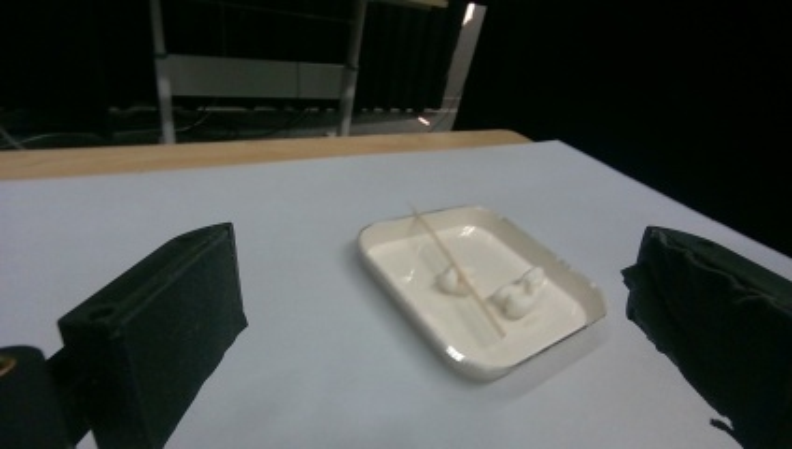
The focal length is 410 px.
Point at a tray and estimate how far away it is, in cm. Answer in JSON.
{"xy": [495, 300], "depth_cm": 29.1}
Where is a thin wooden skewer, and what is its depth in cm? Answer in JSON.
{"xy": [469, 285], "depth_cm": 30.1}
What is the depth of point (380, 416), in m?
0.206
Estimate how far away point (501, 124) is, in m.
1.239
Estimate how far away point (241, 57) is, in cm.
162.0
